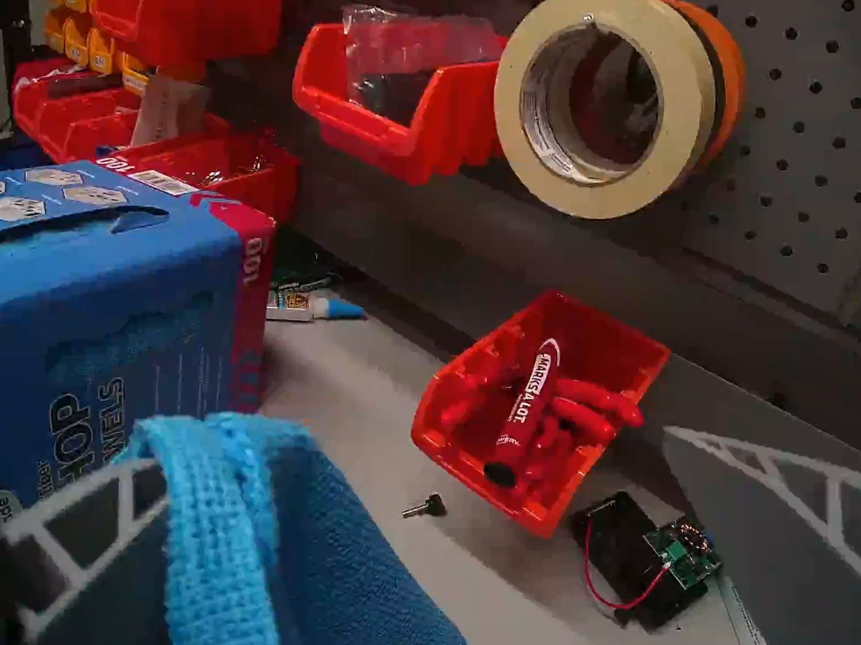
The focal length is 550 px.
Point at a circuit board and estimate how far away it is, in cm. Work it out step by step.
Location: (681, 543)
Edge pixels: (667, 525), (706, 578)
Apparent size = sqrt((706 - 667)^2 + (578 - 525)^2) = 66 px
Real size: about 4.7 cm
Distance = focal length * real size / apparent size = 550 * 4.7 / 66 = 39.2 cm
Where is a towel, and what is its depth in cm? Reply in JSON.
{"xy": [255, 520], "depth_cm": 7.4}
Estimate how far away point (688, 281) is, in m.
0.399
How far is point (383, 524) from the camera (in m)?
0.404
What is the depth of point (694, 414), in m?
0.391
